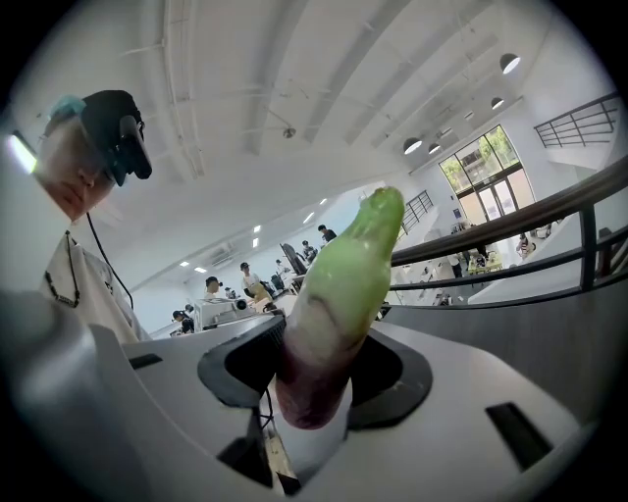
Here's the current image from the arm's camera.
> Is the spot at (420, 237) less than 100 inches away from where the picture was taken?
No.
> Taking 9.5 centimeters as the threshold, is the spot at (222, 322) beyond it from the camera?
Yes.
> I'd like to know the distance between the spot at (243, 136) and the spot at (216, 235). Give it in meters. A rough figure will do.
Between the spot at (243, 136) and the spot at (216, 235), the distance is 1.79 meters.
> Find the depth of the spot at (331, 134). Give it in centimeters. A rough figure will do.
The depth of the spot at (331, 134) is 328 centimeters.
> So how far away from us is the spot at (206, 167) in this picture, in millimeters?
The z-distance from the camera to the spot at (206, 167) is 2070 millimeters.
